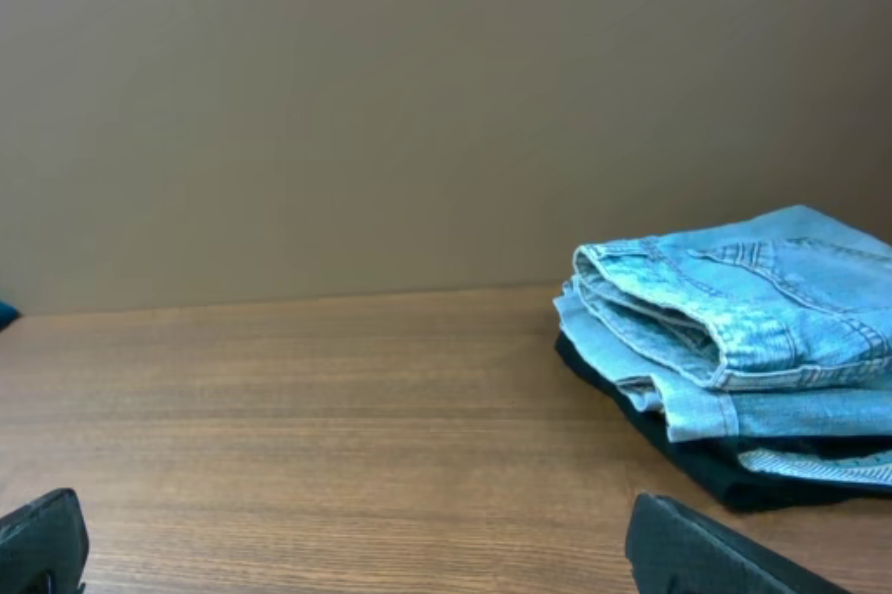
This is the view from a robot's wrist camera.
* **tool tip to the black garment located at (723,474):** 11.2 inches.
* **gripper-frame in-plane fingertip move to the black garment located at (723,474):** Right: 7.4 inches / down: 5.2 inches.
